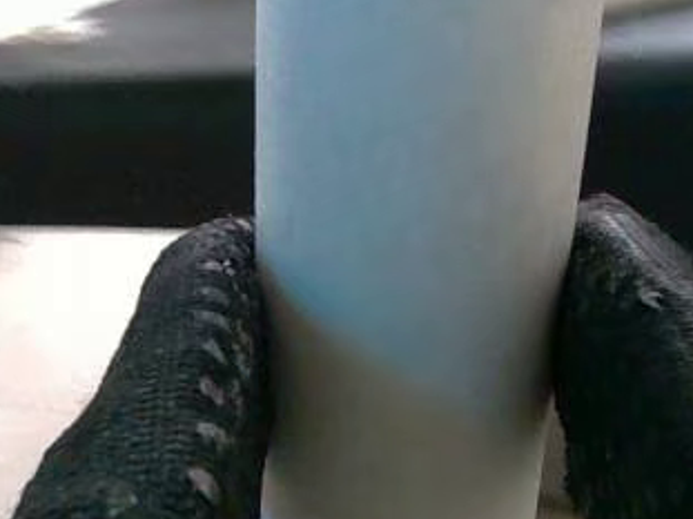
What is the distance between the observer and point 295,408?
8.7 centimetres

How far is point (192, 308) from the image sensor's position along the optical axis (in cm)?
7.7

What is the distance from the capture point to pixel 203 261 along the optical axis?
8.5 cm

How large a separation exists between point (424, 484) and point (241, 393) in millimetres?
23

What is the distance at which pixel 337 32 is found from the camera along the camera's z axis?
0.235ft

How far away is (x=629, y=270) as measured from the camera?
3.13 inches

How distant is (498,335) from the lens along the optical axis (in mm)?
82

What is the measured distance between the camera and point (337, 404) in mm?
84

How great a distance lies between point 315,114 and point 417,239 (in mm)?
14

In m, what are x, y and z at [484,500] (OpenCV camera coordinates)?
(0.013, 0.023, 0.090)

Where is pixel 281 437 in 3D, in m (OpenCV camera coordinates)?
(-0.006, 0.017, 0.089)

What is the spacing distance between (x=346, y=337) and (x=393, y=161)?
0.017 metres

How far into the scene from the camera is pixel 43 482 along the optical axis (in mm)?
61

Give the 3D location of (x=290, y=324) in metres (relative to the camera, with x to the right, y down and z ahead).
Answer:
(-0.005, 0.006, 0.084)

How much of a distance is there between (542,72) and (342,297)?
26 mm

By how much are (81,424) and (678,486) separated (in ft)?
0.136

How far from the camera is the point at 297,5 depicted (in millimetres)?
73
